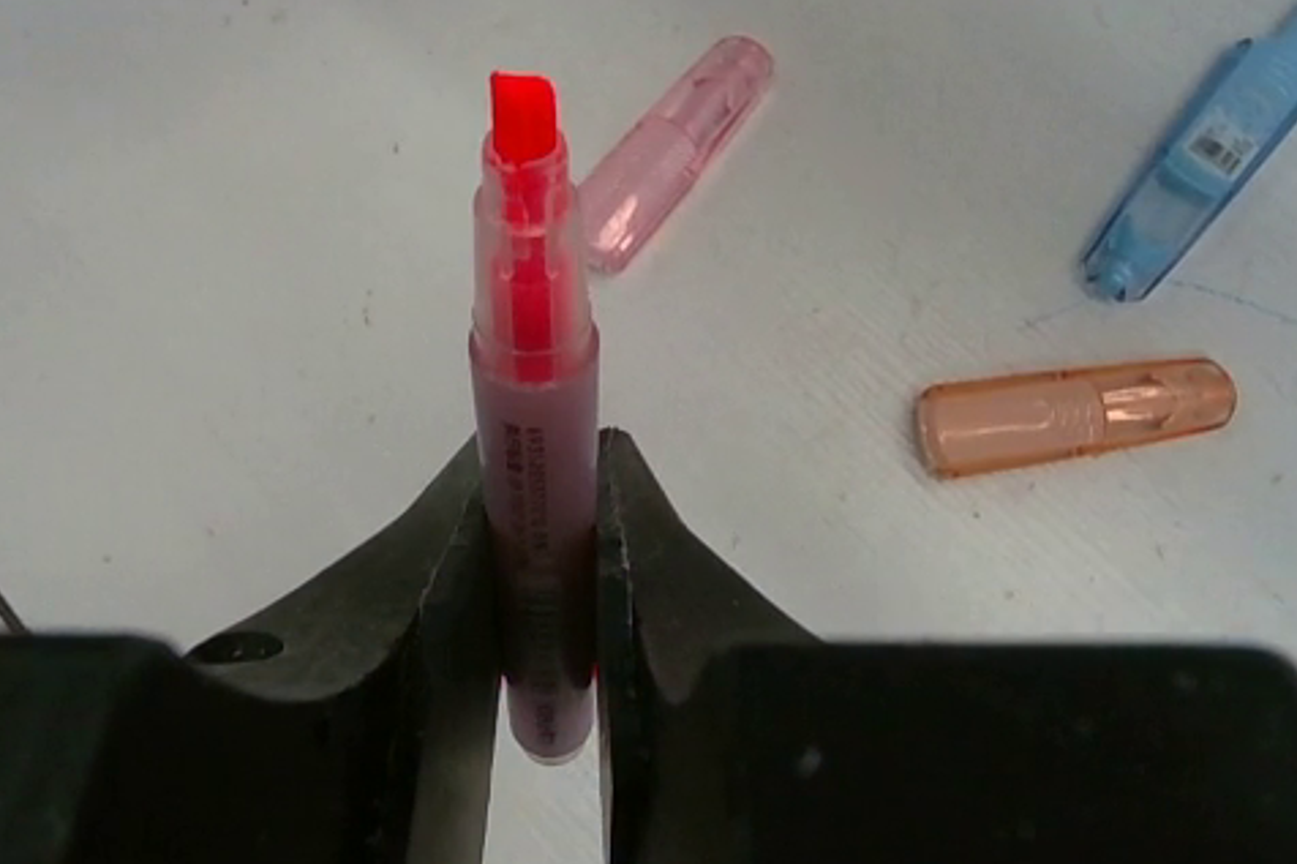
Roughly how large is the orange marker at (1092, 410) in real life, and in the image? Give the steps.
True size ~ 8.6 cm
Edges: (918, 435), (1234, 390)
Size in pixels = sqrt((1234 - 918)**2 + (435 - 390)**2) = 319 px
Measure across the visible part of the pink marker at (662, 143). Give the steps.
True size ~ 2.5 cm
Edges: (638, 124), (699, 174)
Size in pixels = sqrt((699 - 638)**2 + (174 - 124)**2) = 79 px
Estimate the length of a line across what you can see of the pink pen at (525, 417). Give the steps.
True size ~ 1.1 cm
Edges: (477, 417), (594, 419)
Size in pixels = sqrt((594 - 477)**2 + (419 - 417)**2) = 117 px
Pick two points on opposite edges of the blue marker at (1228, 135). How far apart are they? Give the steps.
True size ~ 2.5 cm
Edges: (1189, 103), (1261, 162)
Size in pixels = sqrt((1261 - 1189)**2 + (162 - 103)**2) = 93 px
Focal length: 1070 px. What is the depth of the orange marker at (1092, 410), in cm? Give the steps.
Distance from the camera = focal length * true size / size in pixels = 1070 * 8.6 / 319 = 28.8 cm
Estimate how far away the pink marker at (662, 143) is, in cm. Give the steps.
Distance from the camera = focal length * true size / size in pixels = 1070 * 2.5 / 79 = 33.9 cm
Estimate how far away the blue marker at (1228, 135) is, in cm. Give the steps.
Distance from the camera = focal length * true size / size in pixels = 1070 * 2.5 / 93 = 28.8 cm
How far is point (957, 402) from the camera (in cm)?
30.0
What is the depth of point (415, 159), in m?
0.35
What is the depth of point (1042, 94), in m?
0.32
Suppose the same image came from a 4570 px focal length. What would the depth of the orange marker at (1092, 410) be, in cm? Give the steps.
Distance from the camera = focal length * true size / size in pixels = 4570 * 8.6 / 319 = 123.2 cm
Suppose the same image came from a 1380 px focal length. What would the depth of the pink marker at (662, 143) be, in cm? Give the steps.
Distance from the camera = focal length * true size / size in pixels = 1380 * 2.5 / 79 = 43.7 cm
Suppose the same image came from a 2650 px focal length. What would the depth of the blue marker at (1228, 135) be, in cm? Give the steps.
Distance from the camera = focal length * true size / size in pixels = 2650 * 2.5 / 93 = 71.2 cm
